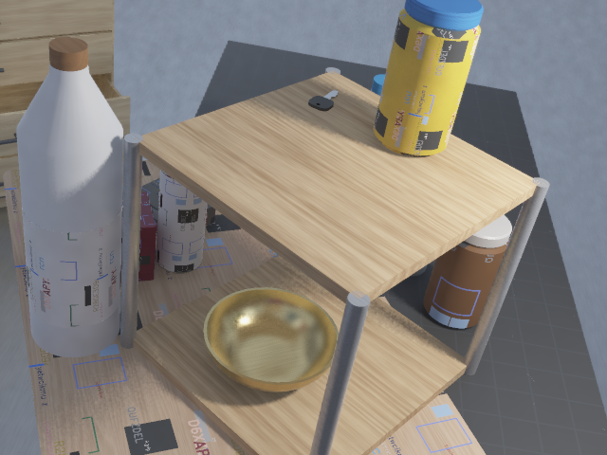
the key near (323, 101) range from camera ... 77 centimetres.
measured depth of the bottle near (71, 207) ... 68 centimetres.
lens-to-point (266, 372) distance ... 79 centimetres.
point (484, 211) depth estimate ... 66 centimetres.
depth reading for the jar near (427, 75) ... 66 centimetres.
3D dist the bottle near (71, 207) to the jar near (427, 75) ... 32 centimetres.
